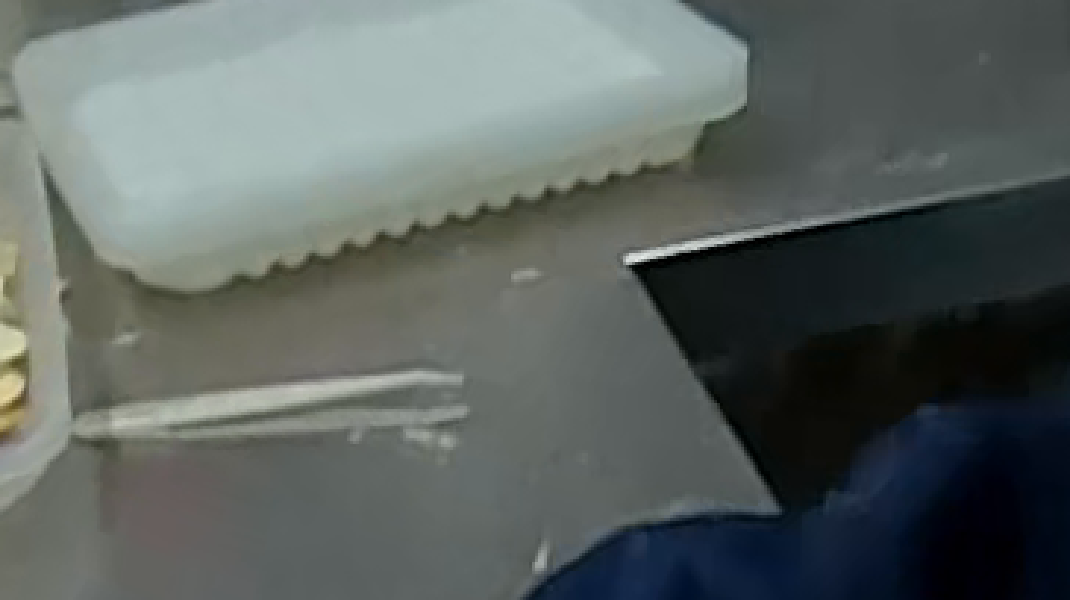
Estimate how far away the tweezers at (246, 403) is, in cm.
52.5
